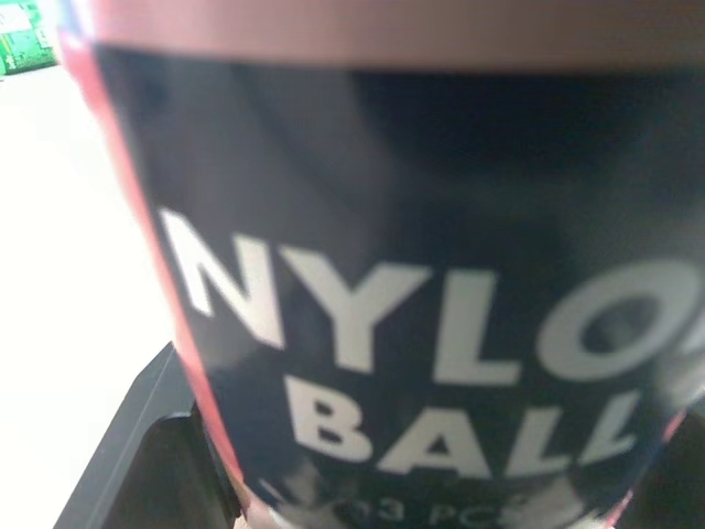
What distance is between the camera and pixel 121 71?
0.151ft

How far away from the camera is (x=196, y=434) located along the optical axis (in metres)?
0.065

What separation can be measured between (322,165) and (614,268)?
0.110 feet

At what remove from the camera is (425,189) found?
0.144 ft

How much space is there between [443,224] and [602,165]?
1.6 centimetres

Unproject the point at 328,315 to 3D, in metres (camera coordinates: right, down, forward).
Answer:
(-0.003, 0.006, 0.053)

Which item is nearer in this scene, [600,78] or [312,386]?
[600,78]

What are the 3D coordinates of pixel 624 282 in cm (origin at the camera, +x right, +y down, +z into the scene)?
(3.0, 0.2, 4.8)

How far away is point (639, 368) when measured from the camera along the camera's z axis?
0.056 m

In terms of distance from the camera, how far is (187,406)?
63mm

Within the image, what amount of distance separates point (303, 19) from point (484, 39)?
0.016 m

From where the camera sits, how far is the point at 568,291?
49 millimetres

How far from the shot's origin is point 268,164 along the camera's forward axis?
0.046 meters

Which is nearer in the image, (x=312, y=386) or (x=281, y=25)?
(x=281, y=25)

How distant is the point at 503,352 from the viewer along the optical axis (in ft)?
0.173

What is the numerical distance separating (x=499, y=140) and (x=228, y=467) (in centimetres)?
5.9

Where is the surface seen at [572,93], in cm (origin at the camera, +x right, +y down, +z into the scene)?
(2.0, -1.5, 3.9)

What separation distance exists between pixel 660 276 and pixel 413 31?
3.8 centimetres

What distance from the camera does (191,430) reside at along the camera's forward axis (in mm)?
64

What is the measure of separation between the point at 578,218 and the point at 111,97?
2.08 inches
